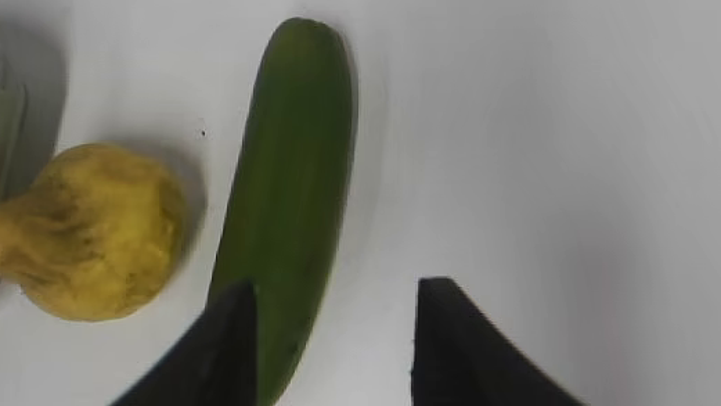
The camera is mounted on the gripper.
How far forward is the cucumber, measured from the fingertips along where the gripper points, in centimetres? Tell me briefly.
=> 14.3 centimeters along the approach axis.
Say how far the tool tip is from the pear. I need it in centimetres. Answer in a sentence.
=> I estimate 16.9 centimeters.
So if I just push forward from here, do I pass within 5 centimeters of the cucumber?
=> No.
